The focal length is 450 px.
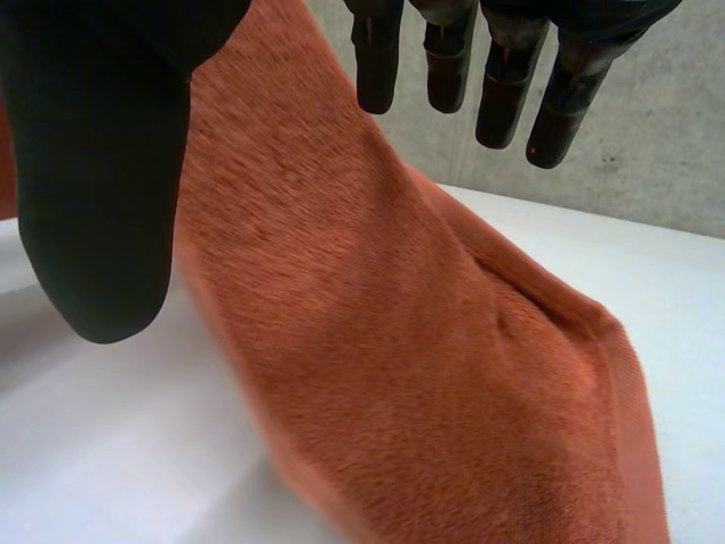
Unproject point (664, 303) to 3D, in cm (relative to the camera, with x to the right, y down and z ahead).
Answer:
(25.8, 2.9, 37.2)

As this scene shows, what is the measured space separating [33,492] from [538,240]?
1.528 ft

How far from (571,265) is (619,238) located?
146 millimetres

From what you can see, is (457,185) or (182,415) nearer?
(182,415)

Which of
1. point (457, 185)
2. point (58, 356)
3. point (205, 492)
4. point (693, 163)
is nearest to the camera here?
point (205, 492)

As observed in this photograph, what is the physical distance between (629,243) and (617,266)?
3.95 inches

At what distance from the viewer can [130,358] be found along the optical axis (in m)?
0.293

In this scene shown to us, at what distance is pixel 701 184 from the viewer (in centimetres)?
56.7

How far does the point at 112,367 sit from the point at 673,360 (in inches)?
15.07

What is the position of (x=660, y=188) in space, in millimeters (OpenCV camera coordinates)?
(403, -106, 589)

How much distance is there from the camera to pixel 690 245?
52.2cm

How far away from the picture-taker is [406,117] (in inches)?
28.47

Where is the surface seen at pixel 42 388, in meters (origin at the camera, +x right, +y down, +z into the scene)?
(-0.193, 0.073, 0.270)

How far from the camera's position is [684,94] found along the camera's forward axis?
54.7 cm

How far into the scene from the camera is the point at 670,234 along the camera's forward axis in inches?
22.22

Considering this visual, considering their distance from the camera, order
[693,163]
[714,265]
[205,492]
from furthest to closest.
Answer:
1. [693,163]
2. [714,265]
3. [205,492]

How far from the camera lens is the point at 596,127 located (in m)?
0.602

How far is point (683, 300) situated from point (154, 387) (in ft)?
1.376

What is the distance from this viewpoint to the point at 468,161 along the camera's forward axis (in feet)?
2.294

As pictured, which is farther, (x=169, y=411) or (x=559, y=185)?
(x=559, y=185)

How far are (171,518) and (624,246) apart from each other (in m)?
0.499

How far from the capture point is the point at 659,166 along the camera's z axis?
0.582 m

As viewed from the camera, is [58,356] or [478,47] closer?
[58,356]
